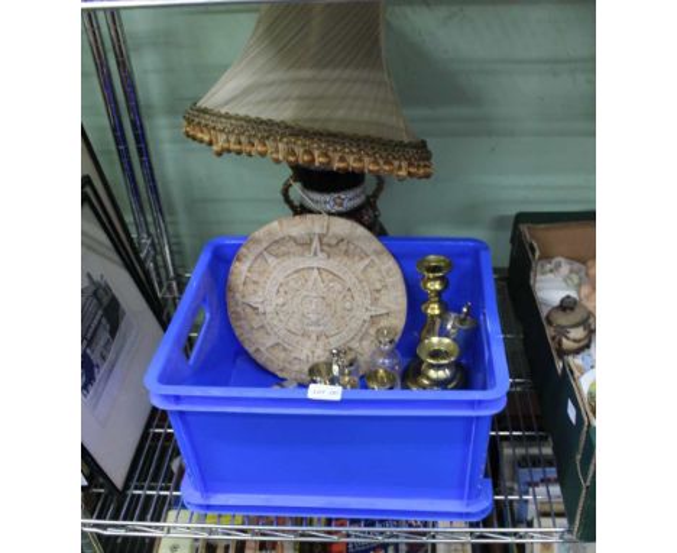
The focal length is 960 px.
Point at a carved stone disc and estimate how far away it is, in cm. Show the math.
Location: (313, 293)
Endpoints: (229, 311), (401, 272)
Span in the image = √((401 − 229)² + (311 − 272)²) = 176 px
Physical span ≈ 23.2 cm
Depth = focal length × physical span / span in the image = 960 × 23.2 / 176 = 126.5 cm
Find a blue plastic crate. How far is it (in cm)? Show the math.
Location: (324, 435)
Endpoints: (156, 406), (504, 406)
Span in the image = 504 − 156 = 348 px
Physical span ≈ 39.8 cm
Depth = focal length × physical span / span in the image = 960 × 39.8 / 348 = 109.8 cm
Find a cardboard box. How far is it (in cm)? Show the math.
Location: (546, 359)
Endpoints: (540, 214), (580, 539)
Span in the image = √((580 − 540)² + (539 − 214)²) = 327 px
Physical span ≈ 40.2 cm
Depth = focal length × physical span / span in the image = 960 × 40.2 / 327 = 118.0 cm
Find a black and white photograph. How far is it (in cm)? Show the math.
Location: (110, 352)
Endpoints: (87, 201), (119, 488)
Span in the image = √((119 − 87)² + (488 − 201)²) = 289 px
Physical span ≈ 37.7 cm
Depth = focal length × physical span / span in the image = 960 × 37.7 / 289 = 125.2 cm
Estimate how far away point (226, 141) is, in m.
1.057
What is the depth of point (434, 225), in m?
1.443
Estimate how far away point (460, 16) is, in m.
1.260
